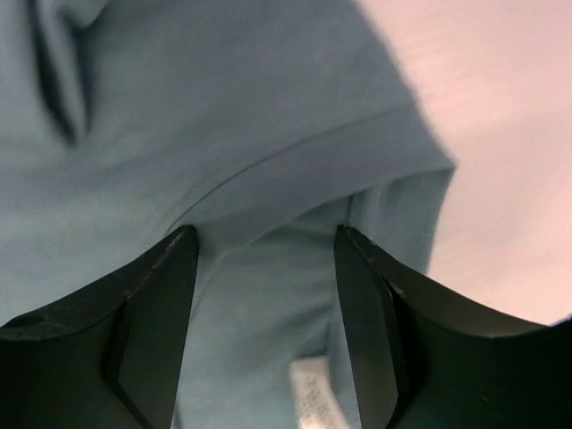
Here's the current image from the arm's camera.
### Quick check: is the cloth at x=127, y=69 left or right of the hand in the frame?
1. right 2. left
2

### which direction does the small white label at x=321, y=418 need to be dragged to reach the cloth at x=127, y=69, right or left?
1. left 2. right
1

### In the image, going from the cloth at x=127, y=69 to the small white label at x=321, y=418, is the direction up or down?
1. down 2. up
1

